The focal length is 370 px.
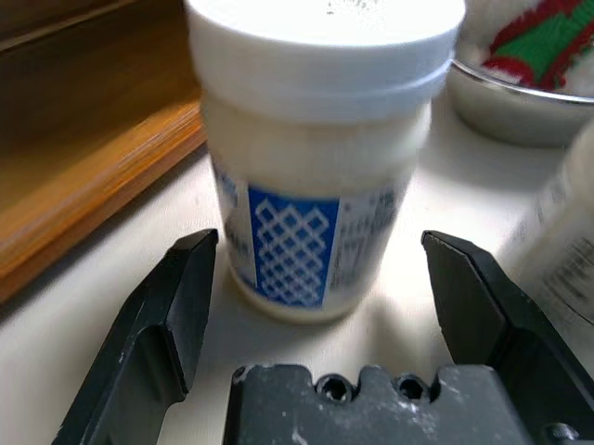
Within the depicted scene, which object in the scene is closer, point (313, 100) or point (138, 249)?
point (313, 100)

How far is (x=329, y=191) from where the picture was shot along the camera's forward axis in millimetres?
82

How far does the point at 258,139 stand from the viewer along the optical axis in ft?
0.249

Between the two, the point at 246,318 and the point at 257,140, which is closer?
the point at 257,140

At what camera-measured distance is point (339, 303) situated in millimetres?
118

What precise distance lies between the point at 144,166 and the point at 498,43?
0.643ft

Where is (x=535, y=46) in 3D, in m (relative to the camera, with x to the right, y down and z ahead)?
(0.123, -0.091, 0.186)

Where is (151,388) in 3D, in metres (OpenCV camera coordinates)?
(-0.028, 0.033, 0.071)

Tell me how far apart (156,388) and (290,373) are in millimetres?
31

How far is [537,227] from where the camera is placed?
0.328 feet

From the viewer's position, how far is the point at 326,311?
0.389 feet

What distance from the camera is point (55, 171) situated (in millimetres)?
151

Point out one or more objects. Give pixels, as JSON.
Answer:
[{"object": "cabinet", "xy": [102, 120]}]

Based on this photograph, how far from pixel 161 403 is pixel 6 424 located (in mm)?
70

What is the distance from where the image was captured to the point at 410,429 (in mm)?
53

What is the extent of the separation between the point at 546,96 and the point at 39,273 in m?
0.225

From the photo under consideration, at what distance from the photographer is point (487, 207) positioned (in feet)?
0.541
